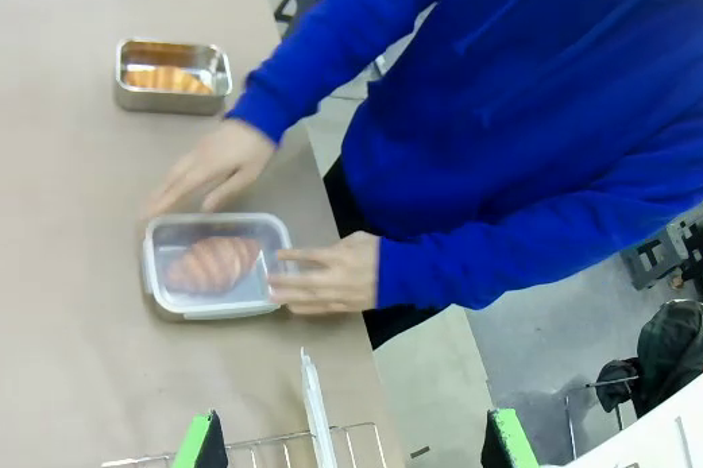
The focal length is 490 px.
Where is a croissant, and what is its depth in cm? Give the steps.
Pixel: (215, 263)
Endpoints: (170, 265), (252, 265)
Size in the image = 252 - 170 = 82 px
True size ≈ 11.0 cm
Depth = focal length * true size / size in the image = 490 * 11.0 / 82 = 65.7 cm
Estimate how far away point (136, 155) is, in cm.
68.0
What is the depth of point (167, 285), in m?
0.600
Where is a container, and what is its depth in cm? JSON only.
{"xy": [151, 65], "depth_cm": 76.4}
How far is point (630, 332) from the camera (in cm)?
265.5
